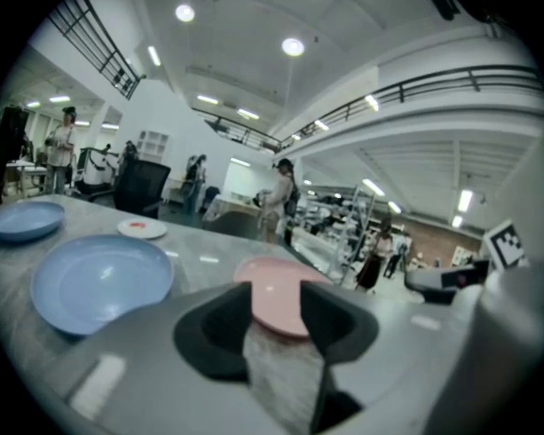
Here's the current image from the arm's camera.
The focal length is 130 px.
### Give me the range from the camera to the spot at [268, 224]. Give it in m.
I'd say 1.790 m.

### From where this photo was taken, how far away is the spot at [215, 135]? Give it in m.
Roughly 3.445 m from the viewpoint.

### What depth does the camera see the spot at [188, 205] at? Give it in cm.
Estimated at 323.1 cm.

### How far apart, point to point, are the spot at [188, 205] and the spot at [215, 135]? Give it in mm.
They're about 2196 mm apart.

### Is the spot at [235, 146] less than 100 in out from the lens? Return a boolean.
False

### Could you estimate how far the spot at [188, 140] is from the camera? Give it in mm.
Maybe 3126 mm.

